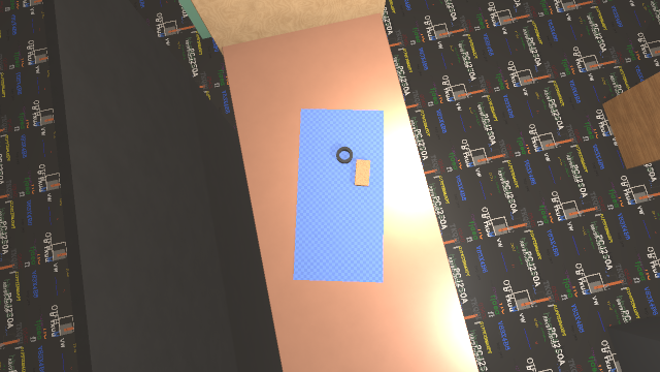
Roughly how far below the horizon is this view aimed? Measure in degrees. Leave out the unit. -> 80
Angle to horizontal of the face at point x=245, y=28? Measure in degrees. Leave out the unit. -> 90
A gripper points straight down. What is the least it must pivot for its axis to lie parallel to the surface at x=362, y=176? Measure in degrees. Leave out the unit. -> 90
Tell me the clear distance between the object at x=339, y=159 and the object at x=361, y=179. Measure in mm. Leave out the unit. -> 14
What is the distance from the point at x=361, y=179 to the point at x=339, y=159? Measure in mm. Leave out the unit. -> 88
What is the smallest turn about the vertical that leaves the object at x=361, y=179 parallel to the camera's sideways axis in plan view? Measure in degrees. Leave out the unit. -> 85
